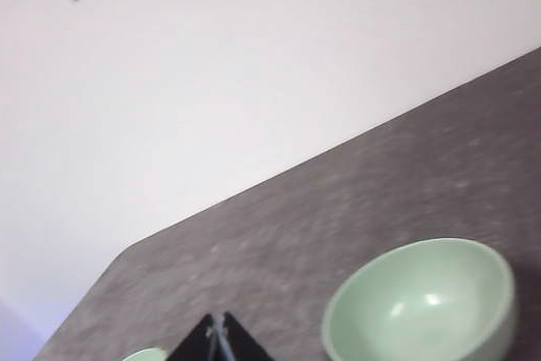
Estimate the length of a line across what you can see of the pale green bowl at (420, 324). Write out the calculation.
Actual size ≈ 13.9 cm
Edge pixels: (324, 318), (515, 318)
Apparent size = 515 - 324 = 191 px
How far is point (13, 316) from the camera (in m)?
1.40
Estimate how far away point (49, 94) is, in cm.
95.7
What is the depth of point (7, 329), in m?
1.44
